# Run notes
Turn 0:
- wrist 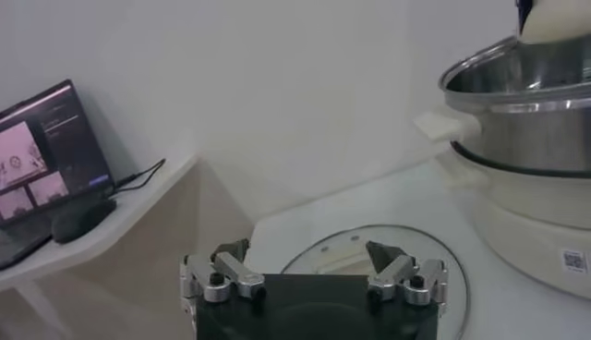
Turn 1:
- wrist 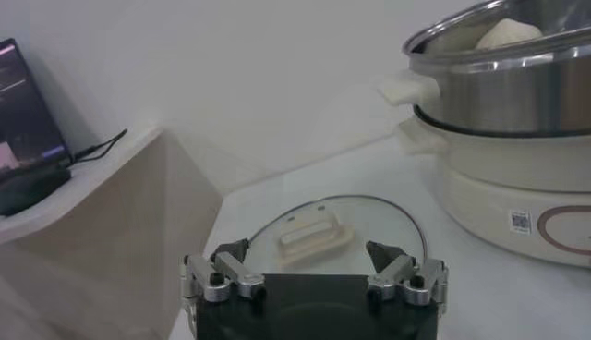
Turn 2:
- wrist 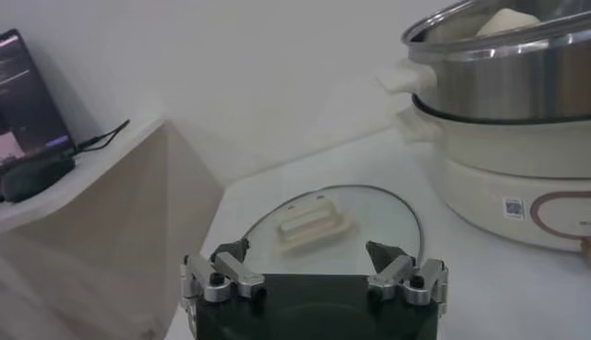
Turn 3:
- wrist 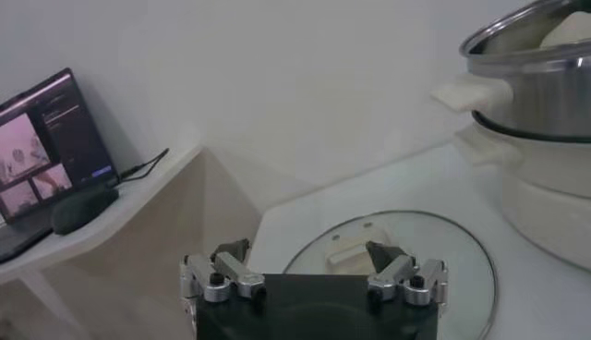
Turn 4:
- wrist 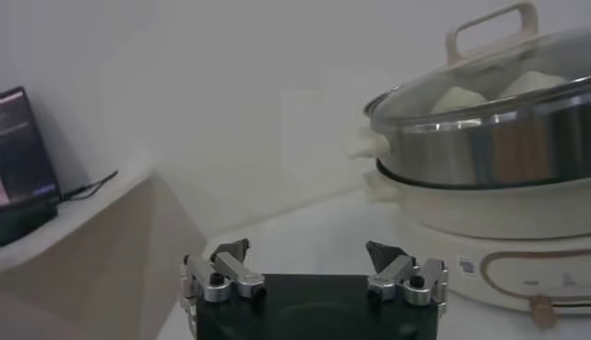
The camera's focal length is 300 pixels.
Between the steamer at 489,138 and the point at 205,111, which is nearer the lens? steamer at 489,138
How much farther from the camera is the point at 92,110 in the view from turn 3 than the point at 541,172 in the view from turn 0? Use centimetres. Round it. 43
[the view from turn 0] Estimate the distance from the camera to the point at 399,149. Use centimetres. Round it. 65
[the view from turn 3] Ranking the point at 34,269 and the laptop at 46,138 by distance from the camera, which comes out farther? laptop at 46,138
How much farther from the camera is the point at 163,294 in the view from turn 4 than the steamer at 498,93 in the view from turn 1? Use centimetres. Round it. 56
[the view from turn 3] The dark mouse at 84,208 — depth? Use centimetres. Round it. 45
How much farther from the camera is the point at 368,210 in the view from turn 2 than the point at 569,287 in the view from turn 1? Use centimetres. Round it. 18
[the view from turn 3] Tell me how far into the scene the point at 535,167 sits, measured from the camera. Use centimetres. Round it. 27
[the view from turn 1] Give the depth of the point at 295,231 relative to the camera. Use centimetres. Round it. 40
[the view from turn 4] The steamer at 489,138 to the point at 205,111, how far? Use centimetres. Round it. 56
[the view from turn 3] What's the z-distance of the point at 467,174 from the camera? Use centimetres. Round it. 49
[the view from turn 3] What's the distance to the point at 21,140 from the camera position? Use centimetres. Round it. 68
